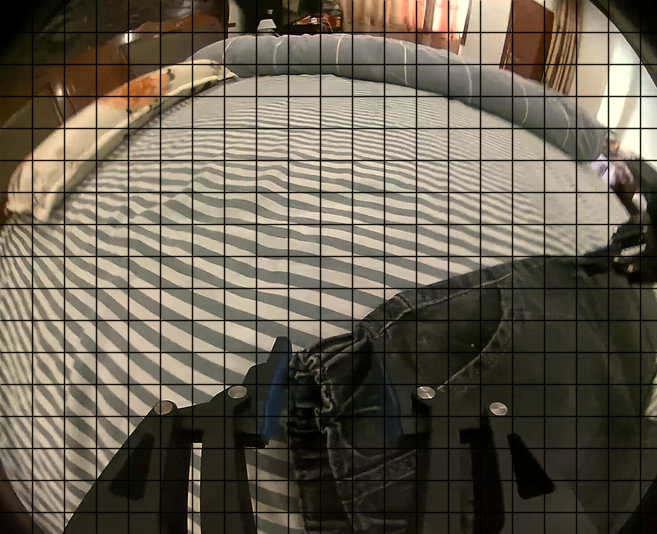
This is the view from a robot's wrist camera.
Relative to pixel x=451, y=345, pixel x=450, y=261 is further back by 0.044 meters.
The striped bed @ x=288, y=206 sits 0.192 meters from the camera.
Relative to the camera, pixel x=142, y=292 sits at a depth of 0.140 meters.
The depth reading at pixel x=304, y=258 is 0.163 meters.
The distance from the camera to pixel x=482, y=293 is 0.144 meters.
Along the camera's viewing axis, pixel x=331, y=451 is 0.093 meters out.
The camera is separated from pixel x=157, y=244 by 0.164 meters.
